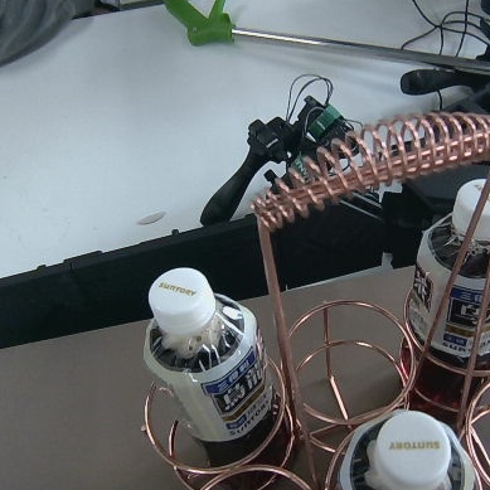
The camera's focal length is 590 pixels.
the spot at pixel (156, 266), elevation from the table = 2.5cm
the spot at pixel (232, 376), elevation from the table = 17.0cm
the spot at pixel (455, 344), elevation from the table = 12.2cm
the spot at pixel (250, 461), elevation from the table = 7.3cm
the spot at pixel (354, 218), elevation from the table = 2.1cm
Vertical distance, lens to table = 45.0cm
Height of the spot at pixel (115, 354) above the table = 0.0cm
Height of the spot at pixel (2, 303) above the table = 2.7cm
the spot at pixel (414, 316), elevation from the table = 11.9cm
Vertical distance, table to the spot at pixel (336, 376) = 0.0cm
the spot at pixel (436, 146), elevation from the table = 32.1cm
